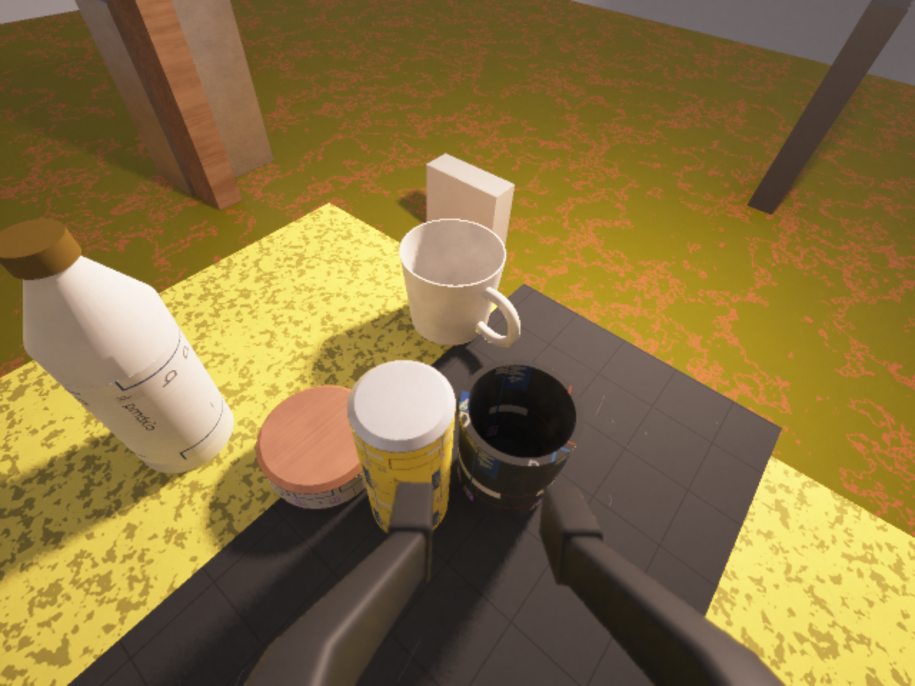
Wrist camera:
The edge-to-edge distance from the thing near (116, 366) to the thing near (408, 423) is 12.3 centimeters.
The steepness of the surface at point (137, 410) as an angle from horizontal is 90°.
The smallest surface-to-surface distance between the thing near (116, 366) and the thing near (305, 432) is 3.6 centimeters.
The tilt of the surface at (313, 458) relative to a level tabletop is 0°.
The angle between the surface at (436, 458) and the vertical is 0°.
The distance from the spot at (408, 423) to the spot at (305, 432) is 13.5 centimeters.
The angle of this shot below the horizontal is 50°.
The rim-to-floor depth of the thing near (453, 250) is 7.7 centimeters.
